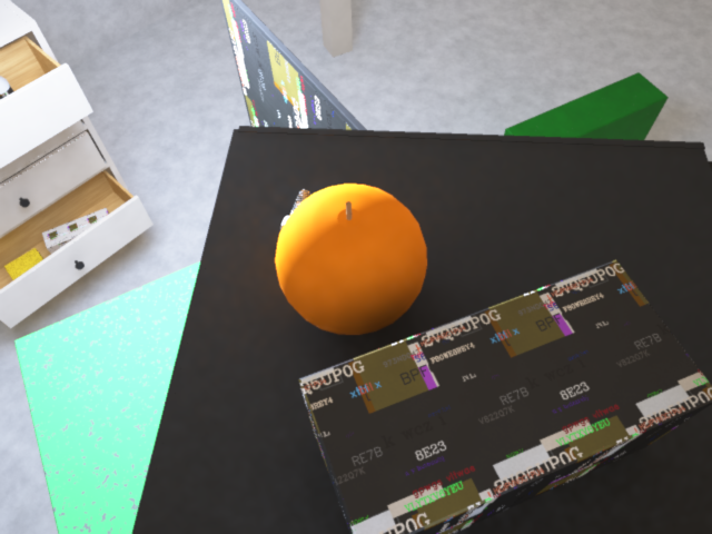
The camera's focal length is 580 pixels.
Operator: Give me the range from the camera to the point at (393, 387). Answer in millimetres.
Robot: about 214 millimeters
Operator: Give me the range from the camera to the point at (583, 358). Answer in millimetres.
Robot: about 219 millimeters
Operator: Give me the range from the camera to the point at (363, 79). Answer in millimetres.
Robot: about 2558 millimeters
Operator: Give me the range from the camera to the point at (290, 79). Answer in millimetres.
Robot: about 704 millimeters
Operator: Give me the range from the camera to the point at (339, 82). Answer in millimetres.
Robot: about 2550 millimeters
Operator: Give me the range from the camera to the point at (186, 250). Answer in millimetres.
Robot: about 2095 millimeters
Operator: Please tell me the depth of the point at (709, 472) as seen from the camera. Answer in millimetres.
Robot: about 263 millimeters
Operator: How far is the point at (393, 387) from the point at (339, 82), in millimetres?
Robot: about 2489 millimeters
